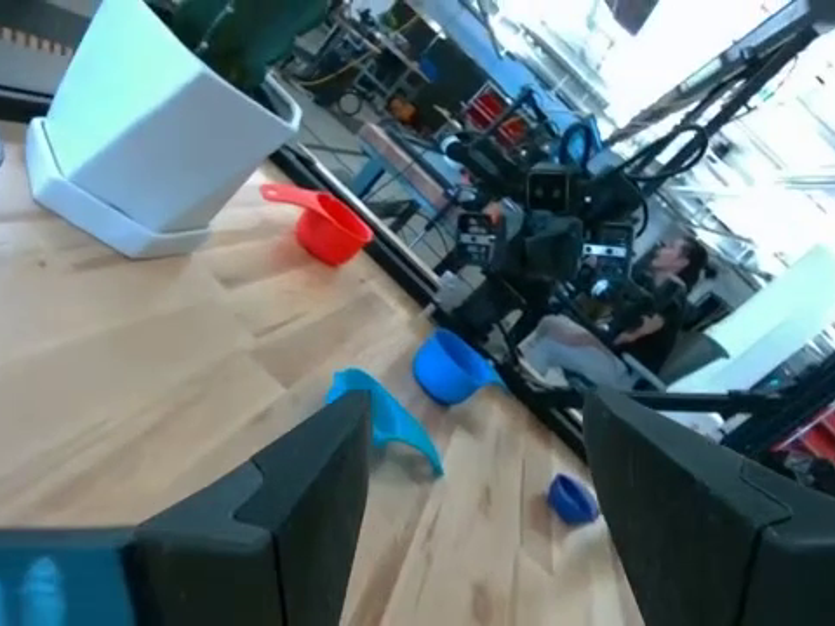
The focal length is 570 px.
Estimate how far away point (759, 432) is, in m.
0.722
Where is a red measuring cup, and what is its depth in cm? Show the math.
Pixel: (331, 232)
Edges: (283, 184), (353, 254)
Span in the image = sqrt((353 - 283)^2 + (254 - 184)^2) = 99 px
Actual span ≈ 10.6 cm
Distance from the camera = focal length * actual span / span in the image = 570 * 10.6 / 99 = 61.0 cm
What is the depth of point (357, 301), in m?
0.618
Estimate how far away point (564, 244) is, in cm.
55.1
